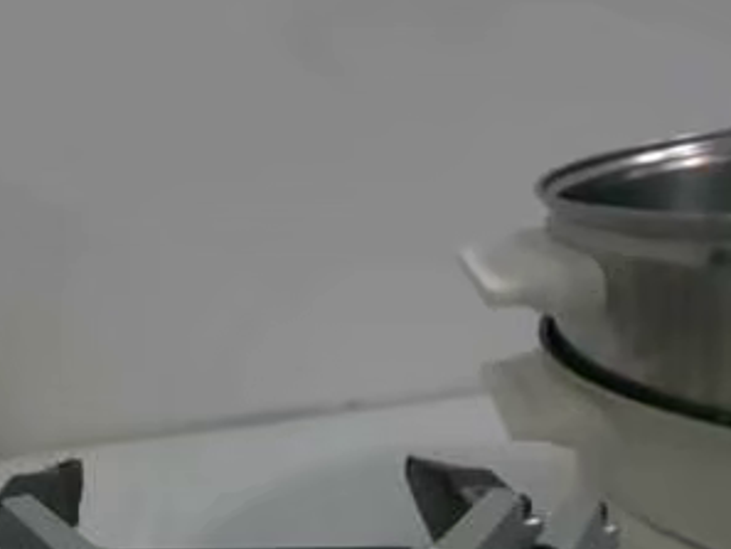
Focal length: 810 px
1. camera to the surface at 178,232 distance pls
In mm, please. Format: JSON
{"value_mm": 694}
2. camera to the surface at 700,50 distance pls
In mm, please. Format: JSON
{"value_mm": 720}
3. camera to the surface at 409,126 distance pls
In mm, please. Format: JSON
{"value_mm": 701}
